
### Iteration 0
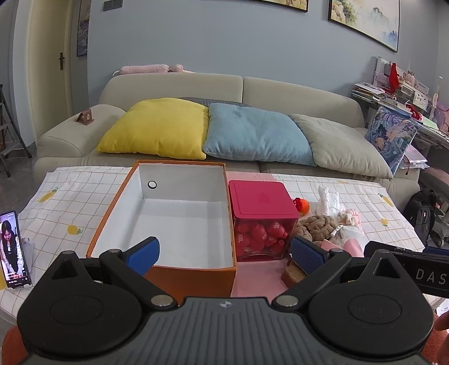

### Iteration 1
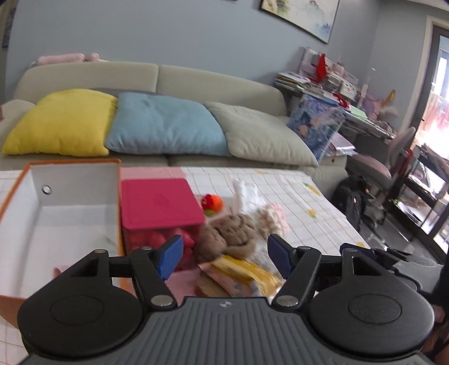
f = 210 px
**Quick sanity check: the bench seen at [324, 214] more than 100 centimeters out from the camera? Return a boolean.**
false

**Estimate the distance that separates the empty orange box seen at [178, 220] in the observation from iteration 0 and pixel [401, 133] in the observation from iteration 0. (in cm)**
113 centimeters

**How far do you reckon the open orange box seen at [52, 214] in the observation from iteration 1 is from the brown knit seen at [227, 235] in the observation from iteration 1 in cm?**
38 centimeters

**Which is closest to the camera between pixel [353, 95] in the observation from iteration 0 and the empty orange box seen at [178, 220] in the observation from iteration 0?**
the empty orange box seen at [178, 220] in the observation from iteration 0

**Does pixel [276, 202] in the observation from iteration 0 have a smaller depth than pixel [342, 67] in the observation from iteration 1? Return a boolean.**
true

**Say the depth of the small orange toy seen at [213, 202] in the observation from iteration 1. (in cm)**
48 centimeters

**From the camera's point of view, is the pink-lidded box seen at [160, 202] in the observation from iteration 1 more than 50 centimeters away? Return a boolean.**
false

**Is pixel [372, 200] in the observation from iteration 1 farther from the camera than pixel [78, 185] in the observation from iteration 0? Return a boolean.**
true

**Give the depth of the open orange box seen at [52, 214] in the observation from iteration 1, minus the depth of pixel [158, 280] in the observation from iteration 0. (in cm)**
8 centimeters

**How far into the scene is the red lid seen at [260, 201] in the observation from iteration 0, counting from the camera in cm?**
39 centimeters

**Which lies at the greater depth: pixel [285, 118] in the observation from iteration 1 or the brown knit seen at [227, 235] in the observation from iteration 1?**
pixel [285, 118] in the observation from iteration 1

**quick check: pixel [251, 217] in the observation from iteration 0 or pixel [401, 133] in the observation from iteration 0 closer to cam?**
pixel [251, 217] in the observation from iteration 0

